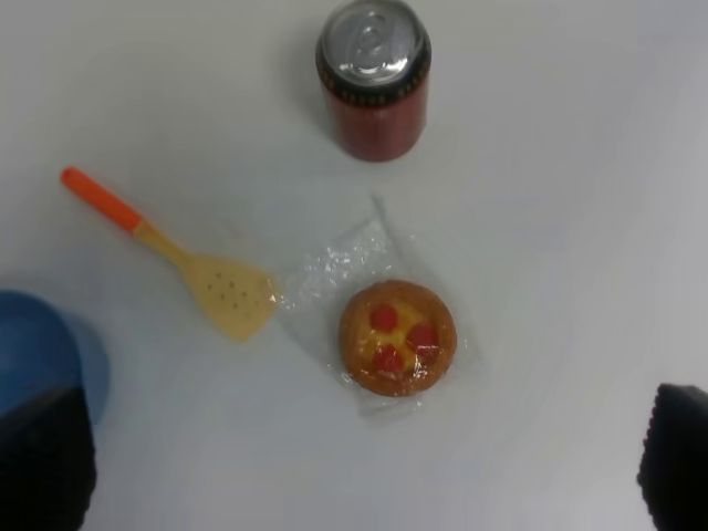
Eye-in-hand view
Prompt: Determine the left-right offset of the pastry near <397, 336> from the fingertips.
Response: right by 3.1 cm

